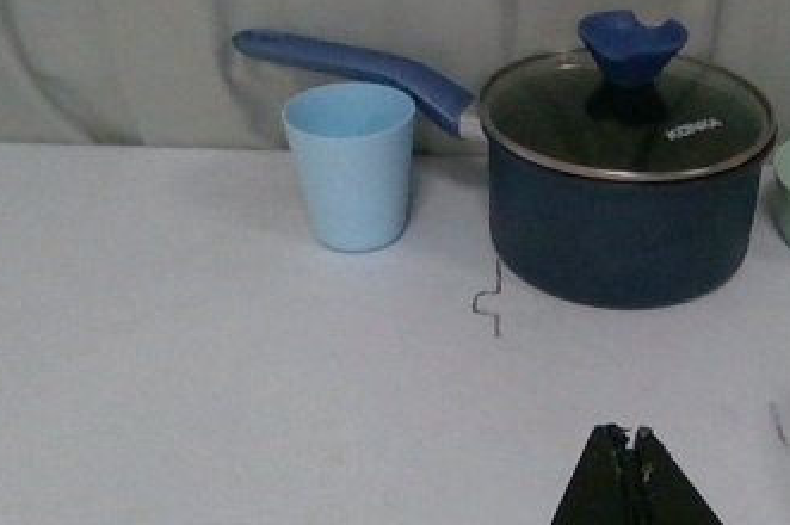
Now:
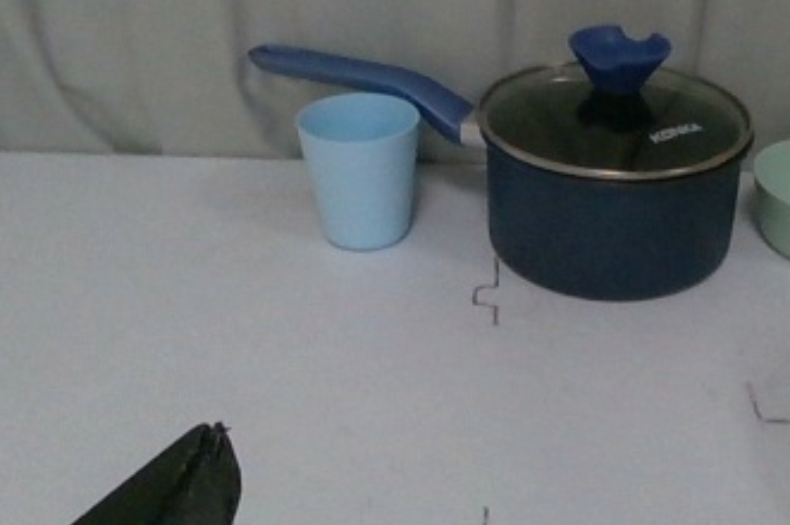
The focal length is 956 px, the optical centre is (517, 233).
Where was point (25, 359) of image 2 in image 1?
out of view
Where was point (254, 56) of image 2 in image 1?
[238, 41]
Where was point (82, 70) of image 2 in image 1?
[55, 56]
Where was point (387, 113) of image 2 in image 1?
[381, 104]
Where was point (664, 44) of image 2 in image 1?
[680, 31]
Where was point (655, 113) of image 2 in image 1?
[670, 106]
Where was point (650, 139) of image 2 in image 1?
[665, 136]
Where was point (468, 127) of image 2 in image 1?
[468, 120]
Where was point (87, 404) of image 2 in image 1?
[53, 426]
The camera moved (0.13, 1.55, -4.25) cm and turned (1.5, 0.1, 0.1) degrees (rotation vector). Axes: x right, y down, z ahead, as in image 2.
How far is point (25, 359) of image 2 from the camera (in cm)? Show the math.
Same point in image 1: out of view, so can't triangulate
Depth by eye ≈ 52.6 cm
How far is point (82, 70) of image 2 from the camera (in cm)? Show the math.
Same point in image 1: (55, 56)
Lens distortion: small
Without the rotation = (55, 56) rotated by (-1.5, -0.1, -0.1) degrees = (55, 82)
Shift in x = 55 − 82 = -27 px
Pixels from centre = 55 − 517 = -462 px
Depth = (focal length × move right − pixels from centre × move ahead) / shift = (956 × 0.13 − (-462) × (-4.25)) / (-27) = (124.28 − 1963.5) / (-27) = -1839.22 / (-27) = 68.1 cm
